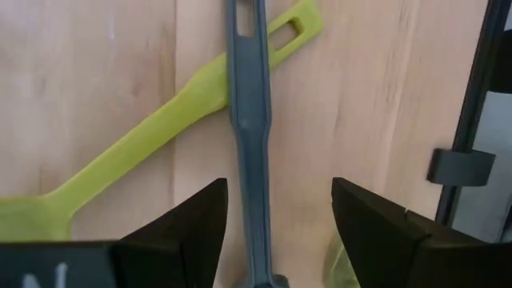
### how far do the fingers have to go forward to get to the yellow-green brush at (144, 137)
[centimeters]
About 1.5 centimetres.

### Is the grey brush at (250, 120) less than 2 centimetres from the gripper's fingertips?
Nope.

### how far left or right do the fingers have to go to be in line with the yellow-green brush at (144, 137)
[centimeters]
Left 6.2 centimetres.

### In the gripper frame, how far must I translate up or down so I'm aligned with the yellow-green brush at (144, 137) in centimeters?
Up 1.9 centimetres.

